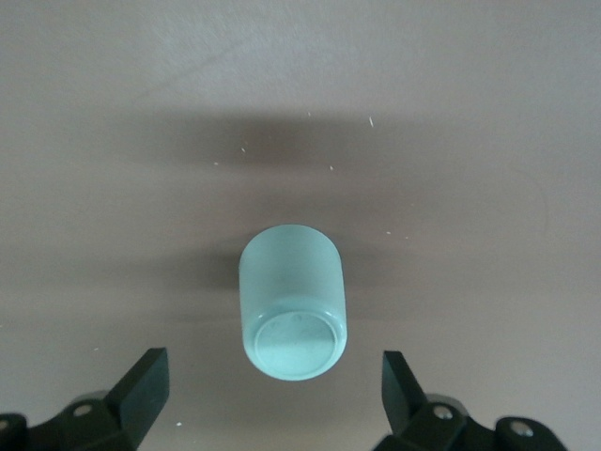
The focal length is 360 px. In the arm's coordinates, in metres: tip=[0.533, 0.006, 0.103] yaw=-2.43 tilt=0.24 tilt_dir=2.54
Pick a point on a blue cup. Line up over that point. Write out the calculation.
Blue cup: pixel (293, 310)
Spot straight below the gripper: (278, 326)
Gap right in the picture ≈ 0.008 m
Gap up in the picture ≈ 0.009 m
Picture right, in the arm's axes = (cos(yaw), sin(yaw)) = (cos(-2.43), sin(-2.43)) = (-0.757, -0.653)
Picture up, in the arm's axes = (-sin(yaw), cos(yaw)) = (0.653, -0.757)
Move = gap right · picture right + gap up · picture up = 0.008 · (-0.757, -0.653) + 0.009 · (0.653, -0.757) = (0.000, -0.012) m
New position = tip + move = (0.533, 0.006) + (0.000, -0.012) = (0.533, -0.006) m
Length of the move = √(0.000² + (-0.012)²) = 0.012 m
Lined up already (within 0.02 m)? 0.012 < 0.02, so yes
